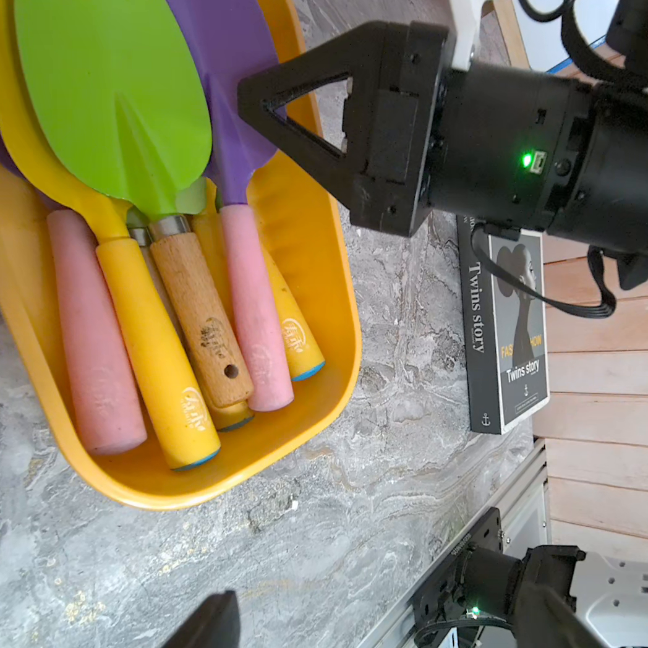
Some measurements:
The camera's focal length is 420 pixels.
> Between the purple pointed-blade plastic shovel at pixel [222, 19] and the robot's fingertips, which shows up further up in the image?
the purple pointed-blade plastic shovel at pixel [222, 19]
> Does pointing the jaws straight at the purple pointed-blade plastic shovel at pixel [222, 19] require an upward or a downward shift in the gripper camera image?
up
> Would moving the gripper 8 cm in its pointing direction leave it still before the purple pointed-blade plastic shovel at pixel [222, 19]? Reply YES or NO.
YES
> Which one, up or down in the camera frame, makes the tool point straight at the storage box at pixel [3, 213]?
up
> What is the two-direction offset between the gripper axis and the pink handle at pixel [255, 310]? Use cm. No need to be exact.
left 6, up 1
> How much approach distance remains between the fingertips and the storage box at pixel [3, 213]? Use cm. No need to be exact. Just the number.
12
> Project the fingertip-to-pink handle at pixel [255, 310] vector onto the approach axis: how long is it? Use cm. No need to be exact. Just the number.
15
